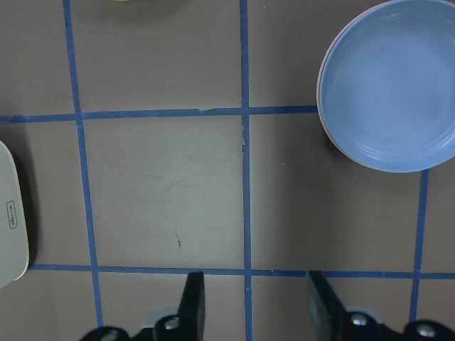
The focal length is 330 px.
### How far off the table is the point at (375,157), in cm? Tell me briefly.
Its height is 1.6 centimeters.

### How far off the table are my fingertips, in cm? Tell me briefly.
The tips are 31.1 centimeters up.

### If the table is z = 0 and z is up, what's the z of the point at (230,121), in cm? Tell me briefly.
It's 0.0 centimeters up.

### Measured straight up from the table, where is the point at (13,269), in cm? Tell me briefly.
Its height is 4.9 centimeters.

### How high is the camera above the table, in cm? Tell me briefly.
The camera is at 45.8 centimeters.

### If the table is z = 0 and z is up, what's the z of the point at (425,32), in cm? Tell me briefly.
Its height is 1.7 centimeters.

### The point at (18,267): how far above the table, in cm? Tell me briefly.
Its height is 3.7 centimeters.

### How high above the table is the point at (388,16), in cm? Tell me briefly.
Its height is 2.5 centimeters.

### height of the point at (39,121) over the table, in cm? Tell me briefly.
It's 0.0 centimeters up.

